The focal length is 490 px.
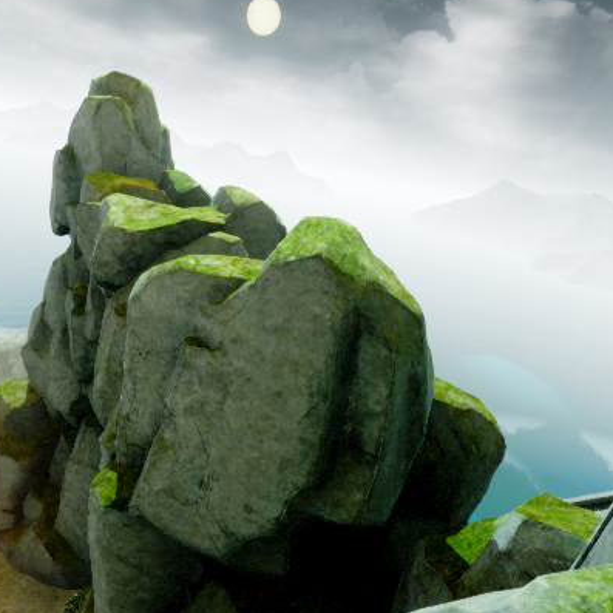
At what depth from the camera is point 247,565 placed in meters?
7.90

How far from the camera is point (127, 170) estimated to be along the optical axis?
17.2 meters

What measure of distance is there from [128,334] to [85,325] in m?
9.86

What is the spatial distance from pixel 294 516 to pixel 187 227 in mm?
7704

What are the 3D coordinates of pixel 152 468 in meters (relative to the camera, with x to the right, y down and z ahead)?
(-2.59, 2.70, 7.88)

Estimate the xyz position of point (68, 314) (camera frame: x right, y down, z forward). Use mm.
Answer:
(-9274, 304, 18235)

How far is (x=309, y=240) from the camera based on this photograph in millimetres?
7473

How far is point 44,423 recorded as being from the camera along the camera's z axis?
21.8m

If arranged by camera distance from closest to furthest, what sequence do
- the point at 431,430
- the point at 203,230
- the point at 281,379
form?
1. the point at 281,379
2. the point at 431,430
3. the point at 203,230

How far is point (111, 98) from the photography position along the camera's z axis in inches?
662

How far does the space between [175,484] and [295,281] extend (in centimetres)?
385

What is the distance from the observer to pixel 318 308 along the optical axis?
7.05 metres

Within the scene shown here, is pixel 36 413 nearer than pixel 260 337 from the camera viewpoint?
No

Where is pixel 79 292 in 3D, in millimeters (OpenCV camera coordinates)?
(-8635, -521, 17854)

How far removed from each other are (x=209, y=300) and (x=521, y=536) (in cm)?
575

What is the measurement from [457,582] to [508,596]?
6.04 m

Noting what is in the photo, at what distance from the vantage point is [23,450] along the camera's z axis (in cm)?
2082

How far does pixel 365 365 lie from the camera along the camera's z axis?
24.4 ft

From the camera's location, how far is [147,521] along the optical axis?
8249 mm

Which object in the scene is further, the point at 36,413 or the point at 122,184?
the point at 36,413

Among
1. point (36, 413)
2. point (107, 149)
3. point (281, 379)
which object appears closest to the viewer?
point (281, 379)

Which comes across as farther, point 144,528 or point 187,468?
point 144,528

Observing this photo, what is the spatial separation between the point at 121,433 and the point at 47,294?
12835 mm
